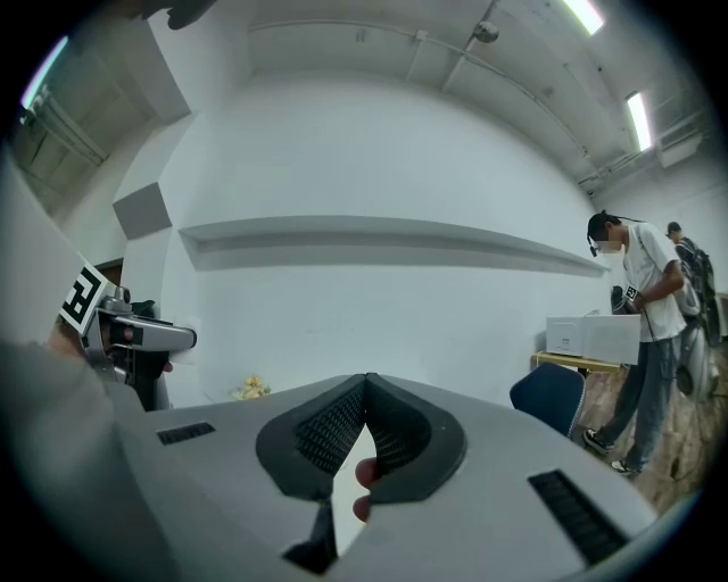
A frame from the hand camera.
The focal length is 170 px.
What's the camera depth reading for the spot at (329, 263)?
28.8 inches.
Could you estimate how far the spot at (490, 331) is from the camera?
32.9 inches.
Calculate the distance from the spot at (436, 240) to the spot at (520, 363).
39.0 inches.
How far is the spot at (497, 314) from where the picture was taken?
33.7 inches.
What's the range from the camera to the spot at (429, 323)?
30.6 inches.
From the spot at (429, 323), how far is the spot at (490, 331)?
16.5 inches.
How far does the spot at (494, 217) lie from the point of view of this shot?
29.4 inches.
